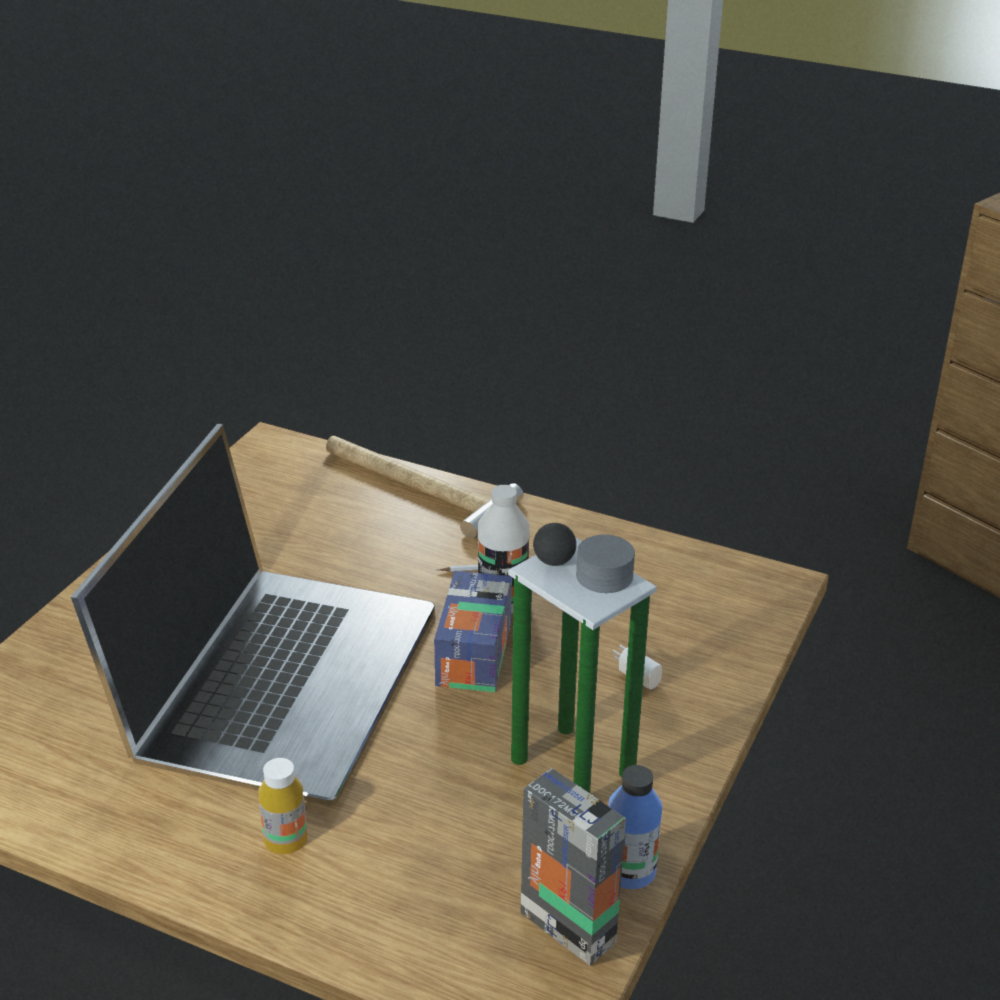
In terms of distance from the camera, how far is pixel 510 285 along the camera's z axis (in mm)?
4257

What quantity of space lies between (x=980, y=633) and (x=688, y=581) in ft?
4.193

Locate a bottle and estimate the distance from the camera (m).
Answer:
(502, 535), 1.821 m

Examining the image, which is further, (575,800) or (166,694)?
(166,694)

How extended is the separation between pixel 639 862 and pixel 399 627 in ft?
1.561

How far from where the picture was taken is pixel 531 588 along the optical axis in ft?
4.964

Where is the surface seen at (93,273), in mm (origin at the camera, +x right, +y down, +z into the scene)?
(-1152, -642, 4299)

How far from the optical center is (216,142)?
16.863ft

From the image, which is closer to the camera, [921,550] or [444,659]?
[444,659]

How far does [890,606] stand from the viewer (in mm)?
3065

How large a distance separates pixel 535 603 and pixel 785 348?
2.239 meters

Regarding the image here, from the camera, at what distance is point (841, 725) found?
9.097 ft

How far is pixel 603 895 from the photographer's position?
140.1 centimetres

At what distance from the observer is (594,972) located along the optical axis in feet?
4.714

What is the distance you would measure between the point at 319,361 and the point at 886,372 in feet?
4.747

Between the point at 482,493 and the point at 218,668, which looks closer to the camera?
the point at 218,668

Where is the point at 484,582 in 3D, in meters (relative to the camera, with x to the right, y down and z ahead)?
(-0.019, 0.099, 1.820)

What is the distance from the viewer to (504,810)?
5.280 feet
